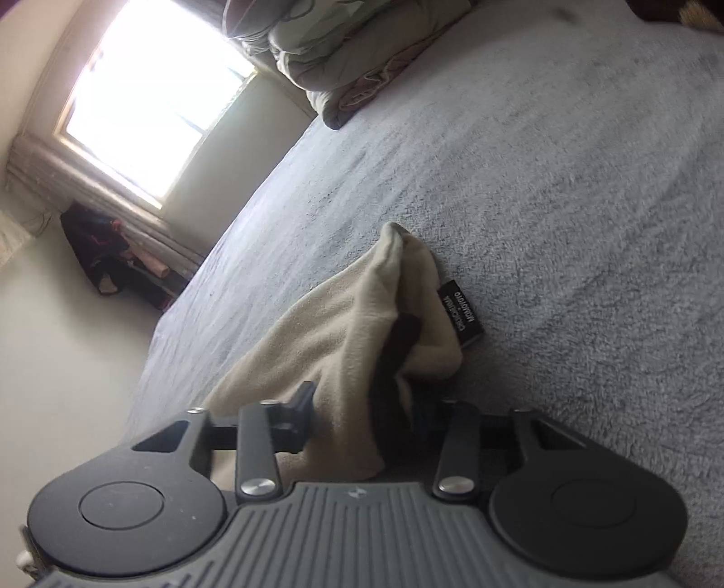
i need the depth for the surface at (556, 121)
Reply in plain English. The depth of the surface at (556, 121) is 0.163 m.
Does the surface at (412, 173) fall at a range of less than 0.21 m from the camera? no
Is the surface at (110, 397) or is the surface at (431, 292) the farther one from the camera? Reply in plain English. Comparing the surface at (431, 292) and the surface at (110, 397), the more distant object is the surface at (110, 397).
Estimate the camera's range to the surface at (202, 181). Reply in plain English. From where the picture was taken, the surface at (202, 181) is about 2.249 m away.
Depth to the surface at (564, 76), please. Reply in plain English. The estimated depth of the surface at (564, 76) from the camera is 0.173 m.
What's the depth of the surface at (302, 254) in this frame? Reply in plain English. The surface at (302, 254) appears at a camera distance of 0.392 m.
